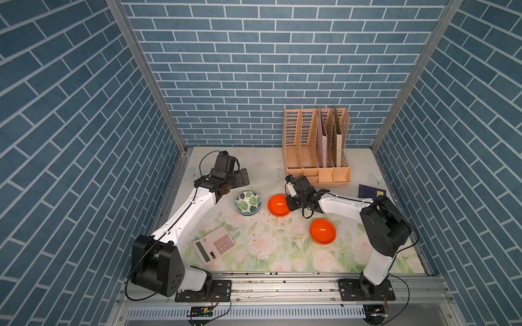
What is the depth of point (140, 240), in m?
0.431
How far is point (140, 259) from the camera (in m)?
0.402
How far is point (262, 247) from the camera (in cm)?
85.8
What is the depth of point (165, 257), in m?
0.403
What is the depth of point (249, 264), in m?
0.815
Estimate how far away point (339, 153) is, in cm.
95.5
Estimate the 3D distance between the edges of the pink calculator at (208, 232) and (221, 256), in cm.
11.2
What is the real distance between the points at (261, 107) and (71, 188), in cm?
79.7
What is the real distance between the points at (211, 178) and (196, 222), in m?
0.140
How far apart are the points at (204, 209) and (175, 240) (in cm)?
11.7
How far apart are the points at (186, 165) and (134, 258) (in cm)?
79.2
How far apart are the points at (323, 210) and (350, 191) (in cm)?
44.1
